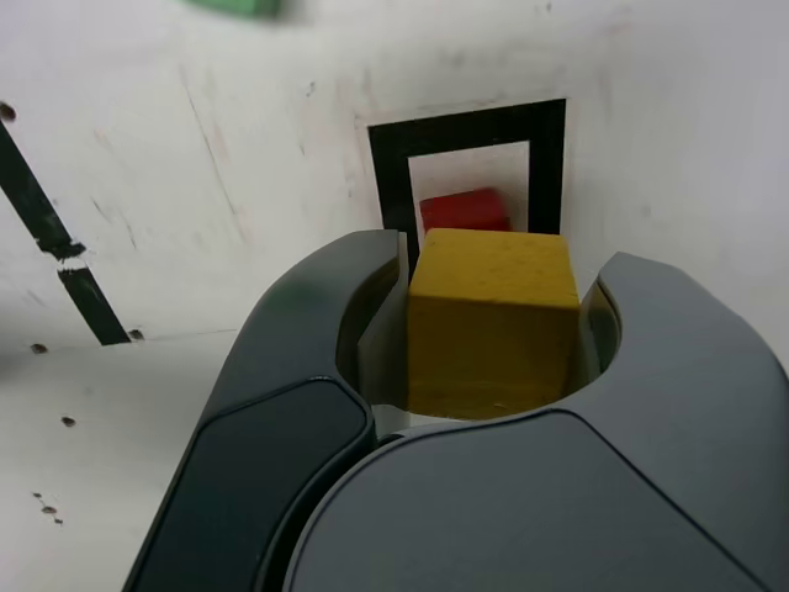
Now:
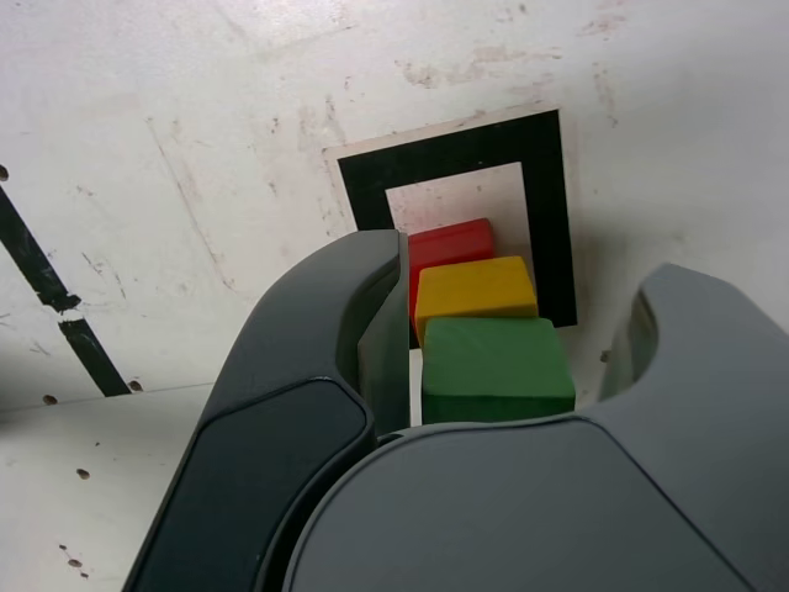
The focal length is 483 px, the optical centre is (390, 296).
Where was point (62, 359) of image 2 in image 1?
[57, 308]
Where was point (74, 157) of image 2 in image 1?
[94, 103]
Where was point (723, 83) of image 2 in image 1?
[695, 88]
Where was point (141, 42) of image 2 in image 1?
out of view
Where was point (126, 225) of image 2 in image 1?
[144, 175]
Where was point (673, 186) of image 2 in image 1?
[647, 170]
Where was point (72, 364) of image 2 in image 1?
[68, 313]
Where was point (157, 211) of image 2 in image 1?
[179, 164]
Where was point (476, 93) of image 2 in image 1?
[499, 77]
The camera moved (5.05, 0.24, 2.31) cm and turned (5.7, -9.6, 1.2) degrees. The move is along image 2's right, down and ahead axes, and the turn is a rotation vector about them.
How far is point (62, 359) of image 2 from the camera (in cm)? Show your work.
Same point in image 1: (57, 308)
Lens distortion: small
Without the rotation = (57, 308) rotated by (-5.7, 9.6, -1.2) degrees = (164, 359)
Parallax in x = 164 − 62 = 102 px
Pixels from centre = 164 − 390 = -226 px
Depth = (focal length × move right − pixels from centre × move ahead) / parallax = (483 × 5.05 − (-226) × 2.31) / 102 = (2439.15 − (-522.06)) / 102 = 2961.21 / 102 = 29.0 cm
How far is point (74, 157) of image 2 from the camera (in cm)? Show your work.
Same point in image 1: (94, 103)
Lens distortion: small
Without the rotation = (94, 103) rotated by (-5.7, 9.6, -1.2) degrees = (200, 174)
Parallax in x = 200 − 74 = 126 px
Pixels from centre = 200 − 390 = -190 px
Depth = (focal length × move right − pixels from centre × move ahead) / parallax = (483 × 5.05 − (-190) × 2.31) / 126 = (2439.15 − (-438.9)) / 126 = 2878.05 / 126 = 22.8 cm
